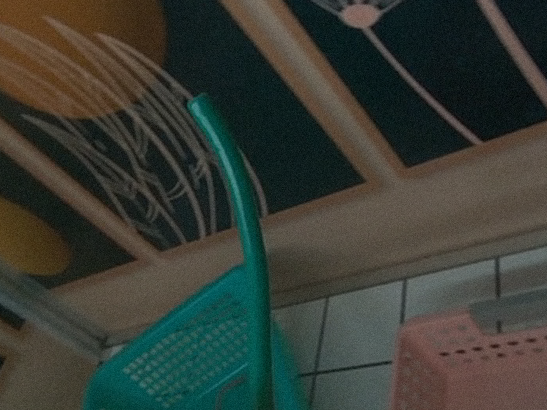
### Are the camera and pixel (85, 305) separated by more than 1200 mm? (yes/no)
no

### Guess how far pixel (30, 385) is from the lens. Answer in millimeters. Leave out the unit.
912

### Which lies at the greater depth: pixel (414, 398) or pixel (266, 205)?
pixel (266, 205)

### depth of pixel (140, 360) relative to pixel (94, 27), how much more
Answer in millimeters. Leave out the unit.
172

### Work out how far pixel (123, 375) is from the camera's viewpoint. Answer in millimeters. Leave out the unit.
723

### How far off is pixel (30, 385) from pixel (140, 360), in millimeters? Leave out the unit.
297

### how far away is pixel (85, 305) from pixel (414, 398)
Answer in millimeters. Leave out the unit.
603

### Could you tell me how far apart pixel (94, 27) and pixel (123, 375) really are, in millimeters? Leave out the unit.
398

